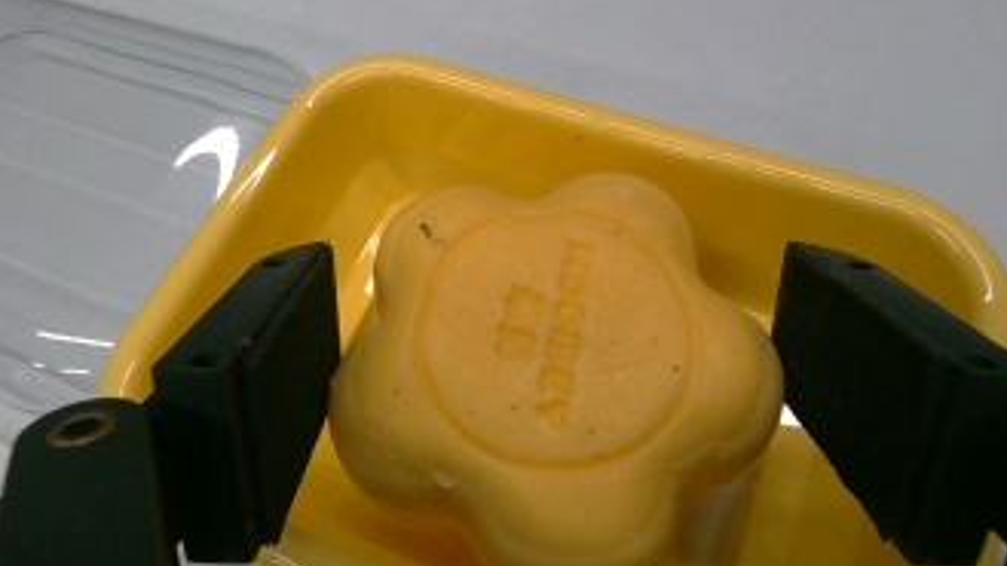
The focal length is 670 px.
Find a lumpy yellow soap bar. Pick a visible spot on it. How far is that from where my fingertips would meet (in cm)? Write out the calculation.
Where the fingertips would meet: pixel (550, 301), depth ≈ 11.2 cm
Lumpy yellow soap bar: pixel (558, 380), depth ≈ 8.7 cm
Ahead = object depth - fingertip depth = 8.7 - 11.2 = -2.5 cm
Right of the fingertips ≈ -0.1 cm
Down from the fingertips ≈ 0.9 cm
Straight-line distance = √(ahead² + right² + down²) = √((-2.5)² + (-0.1)² + 0.9²) = 2.7 cm
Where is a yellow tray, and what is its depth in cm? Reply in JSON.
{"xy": [405, 126], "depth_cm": 13.7}
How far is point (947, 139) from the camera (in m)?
0.15
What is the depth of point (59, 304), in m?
0.15
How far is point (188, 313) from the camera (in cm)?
11.2
